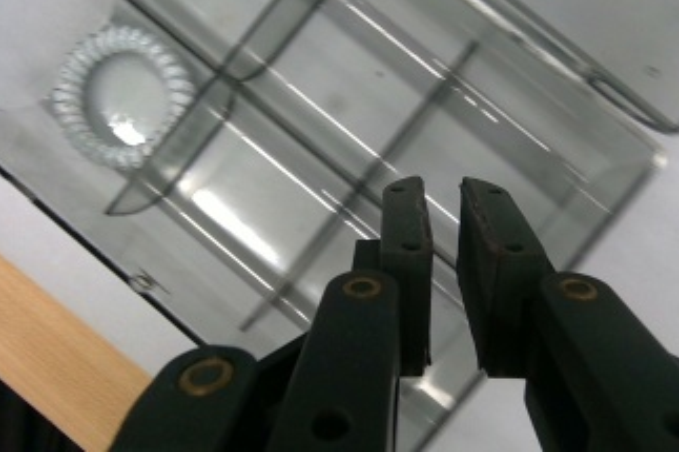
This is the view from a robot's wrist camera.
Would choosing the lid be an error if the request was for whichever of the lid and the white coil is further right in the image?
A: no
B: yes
A
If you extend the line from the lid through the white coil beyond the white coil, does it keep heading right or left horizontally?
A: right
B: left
B
